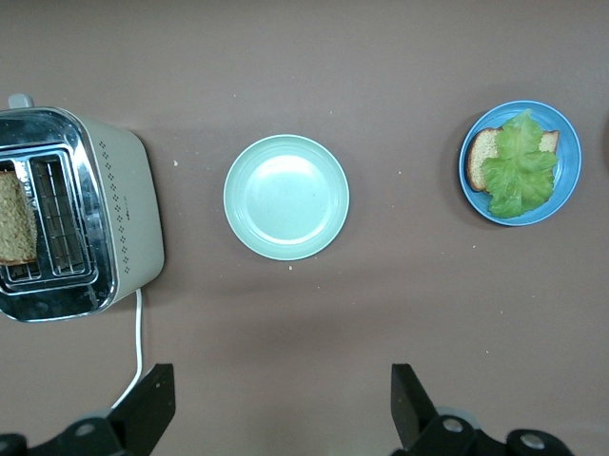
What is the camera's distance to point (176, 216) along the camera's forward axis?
0.611 meters

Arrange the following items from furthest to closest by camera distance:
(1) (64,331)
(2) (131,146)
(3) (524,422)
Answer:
(3) (524,422), (1) (64,331), (2) (131,146)

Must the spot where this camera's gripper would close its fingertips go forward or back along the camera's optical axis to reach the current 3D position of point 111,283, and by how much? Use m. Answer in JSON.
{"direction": "forward", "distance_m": 0.278}

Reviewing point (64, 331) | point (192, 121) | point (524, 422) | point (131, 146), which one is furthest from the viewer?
point (524, 422)

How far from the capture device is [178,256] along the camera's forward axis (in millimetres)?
619

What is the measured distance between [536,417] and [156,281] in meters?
0.726

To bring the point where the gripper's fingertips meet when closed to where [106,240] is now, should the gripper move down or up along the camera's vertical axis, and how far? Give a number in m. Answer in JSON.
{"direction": "up", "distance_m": 0.052}

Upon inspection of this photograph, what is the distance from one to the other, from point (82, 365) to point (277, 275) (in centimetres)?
37.8

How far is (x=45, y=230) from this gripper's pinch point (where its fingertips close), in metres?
0.405

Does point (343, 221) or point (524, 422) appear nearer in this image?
point (343, 221)

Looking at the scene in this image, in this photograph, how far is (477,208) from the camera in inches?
23.51

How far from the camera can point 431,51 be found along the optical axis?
0.588 meters

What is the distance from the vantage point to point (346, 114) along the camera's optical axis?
0.597m

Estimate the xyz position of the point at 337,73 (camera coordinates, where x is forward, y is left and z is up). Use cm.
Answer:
(58.8, -4.8, 25.4)

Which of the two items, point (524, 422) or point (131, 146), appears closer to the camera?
point (131, 146)

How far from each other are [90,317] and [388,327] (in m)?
0.515

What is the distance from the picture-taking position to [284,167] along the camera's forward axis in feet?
1.955

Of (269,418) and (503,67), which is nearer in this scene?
(503,67)

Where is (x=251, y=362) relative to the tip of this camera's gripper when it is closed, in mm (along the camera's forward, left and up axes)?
(482, 88, -167)

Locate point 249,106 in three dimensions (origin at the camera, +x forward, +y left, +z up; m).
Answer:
(0.591, 0.093, 0.202)

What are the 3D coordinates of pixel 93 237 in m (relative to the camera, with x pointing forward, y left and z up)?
(0.429, 0.251, -0.007)

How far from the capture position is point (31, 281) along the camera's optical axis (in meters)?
0.434

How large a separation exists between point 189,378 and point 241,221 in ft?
0.975

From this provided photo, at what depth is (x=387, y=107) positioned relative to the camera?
0.597 m

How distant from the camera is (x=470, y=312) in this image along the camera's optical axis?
0.643 m

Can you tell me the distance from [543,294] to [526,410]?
0.222 metres

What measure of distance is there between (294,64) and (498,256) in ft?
1.538
